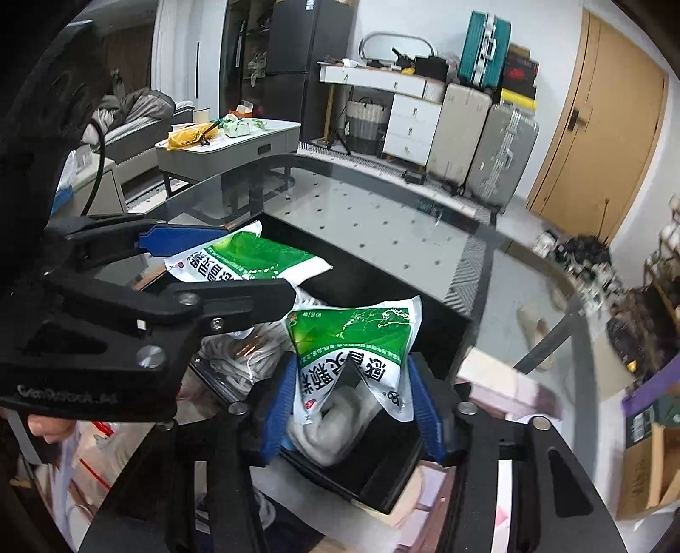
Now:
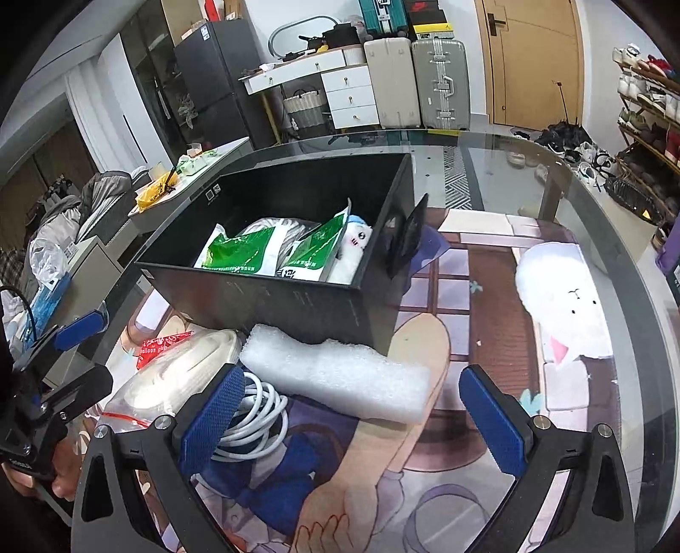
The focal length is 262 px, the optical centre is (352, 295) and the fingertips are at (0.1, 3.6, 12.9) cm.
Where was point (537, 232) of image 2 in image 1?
[534, 401]
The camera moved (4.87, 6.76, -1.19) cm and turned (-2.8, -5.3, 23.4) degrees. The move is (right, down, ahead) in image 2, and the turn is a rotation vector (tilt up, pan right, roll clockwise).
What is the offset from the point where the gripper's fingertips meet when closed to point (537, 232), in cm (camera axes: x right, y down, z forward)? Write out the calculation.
Match in image 1: (534, 401)
Lens distortion: too large to triangulate
Depth by eye ~ 18.8 cm
Right of the camera ~ 16.6 cm
Down from the camera ~ -5.6 cm
Offset = (right, down, depth) - fingertips = (16.6, -5.6, 18.8) - (0.1, 3.6, 12.9) = (16.5, -9.2, 5.9) cm
Between the fingers? no
